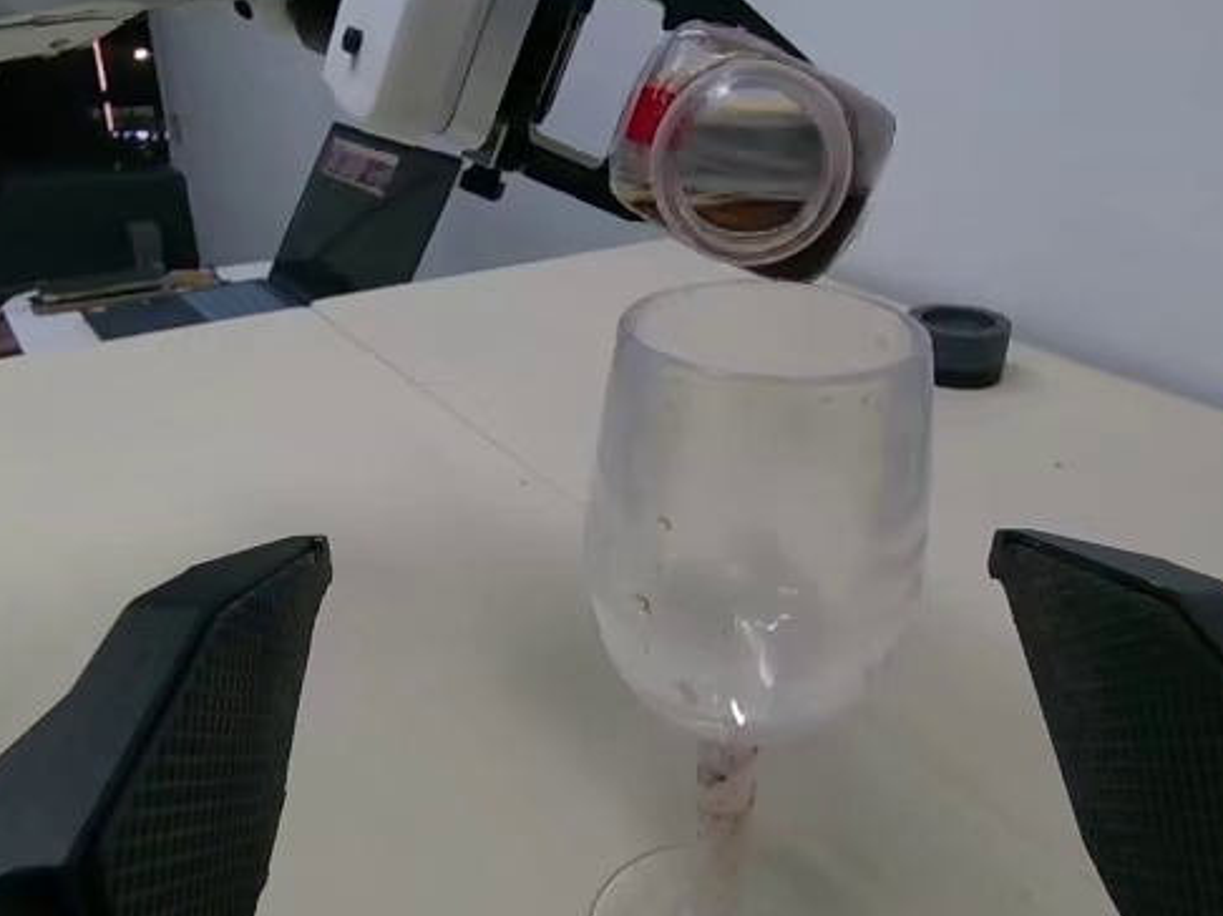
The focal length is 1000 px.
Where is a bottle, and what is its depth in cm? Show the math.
Location: (746, 152)
Edge pixels: (632, 97), (864, 213)
Apparent size = √((864 - 632)² + (213 - 97)²) = 259 px
True size ≈ 5.5 cm
Depth = focal length × true size / apparent size = 1000 × 5.5 / 259 = 21.2 cm
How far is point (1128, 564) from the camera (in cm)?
8.5
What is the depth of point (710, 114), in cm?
20.1
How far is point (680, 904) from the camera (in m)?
0.281
